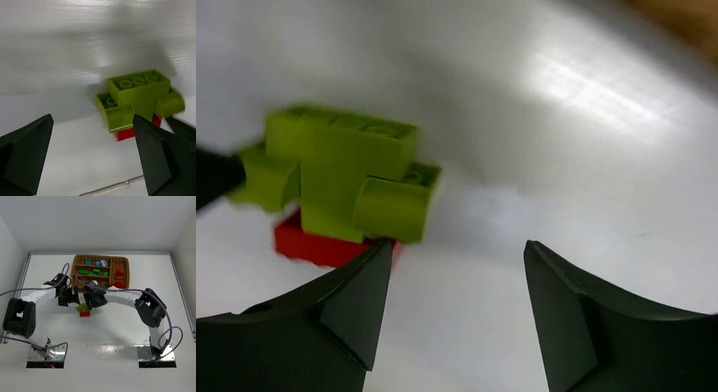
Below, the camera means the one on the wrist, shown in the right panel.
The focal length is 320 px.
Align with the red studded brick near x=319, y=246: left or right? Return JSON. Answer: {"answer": "left"}
